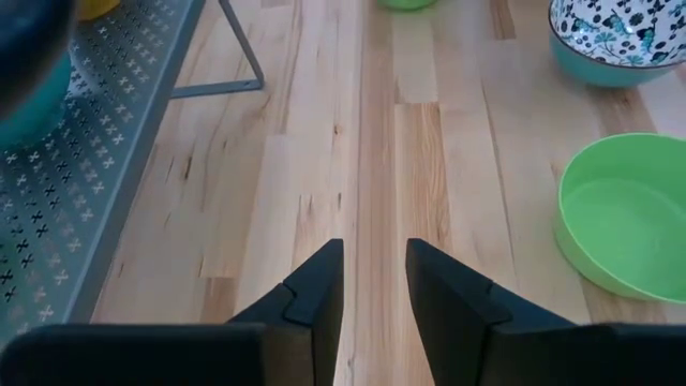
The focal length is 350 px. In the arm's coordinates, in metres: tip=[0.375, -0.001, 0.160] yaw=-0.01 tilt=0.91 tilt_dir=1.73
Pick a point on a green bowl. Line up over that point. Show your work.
Green bowl: at (620, 224)
Going straight down, the gripper lands at: (409, 340)
Gap right in the image ≈ 0.164 m
Gap up in the image ≈ 0.076 m
Image right, in the arm's axes = (cos(yaw), sin(yaw)) = (cos(-0.01), sin(-0.01)) = (1.000, -0.010)
Image up, in the arm's axes = (-sin(yaw), cos(yaw)) = (0.010, 1.000)
Move = gap right × image right + gap up × image up = 0.164 × (1.000, -0.010) + 0.076 × (0.010, 1.000) = (0.165, 0.074) m
Goal = tip + move = (0.375, -0.001) + (0.165, 0.074) = (0.540, 0.073) m
Length of the move = √(0.165² + 0.074²) = 0.181 m
Lined up before the move (within 0.02 m)? 0.181 ≥ 0.02, so no
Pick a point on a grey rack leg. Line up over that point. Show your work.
Grey rack leg: at (251, 85)
Going straight down, the gripper lands at: (409, 340)
Gap right in the image ≈ -0.151 m
Gap up in the image ≈ 0.271 m
Image right, in the arm's axes = (cos(yaw), sin(yaw)) = (cos(-0.01), sin(-0.01)) = (1.000, -0.010)
Image up, in the arm's axes = (-sin(yaw), cos(yaw)) = (0.010, 1.000)
Move = gap right × image right + gap up × image up = -0.151 × (1.000, -0.010) + 0.271 × (0.010, 1.000) = (-0.148, 0.273) m
Goal = tip + move = (0.375, -0.001) + (-0.148, 0.273) = (0.227, 0.272) m
Length of the move = √((-0.148)² + 0.273²) = 0.311 m
Lined up before the move (within 0.02 m)? 0.311 ≥ 0.02, so no
